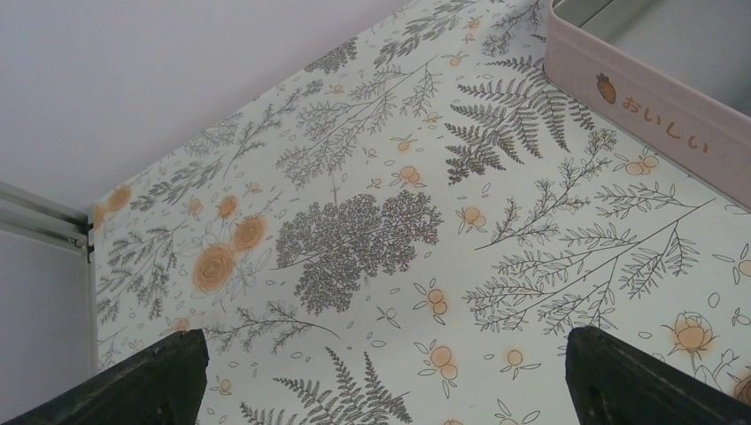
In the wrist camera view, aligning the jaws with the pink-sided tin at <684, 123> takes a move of 16.4 cm right and 2.8 cm up.
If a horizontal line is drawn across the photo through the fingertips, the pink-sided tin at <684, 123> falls above it.
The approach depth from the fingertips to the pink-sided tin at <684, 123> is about 13.9 cm.
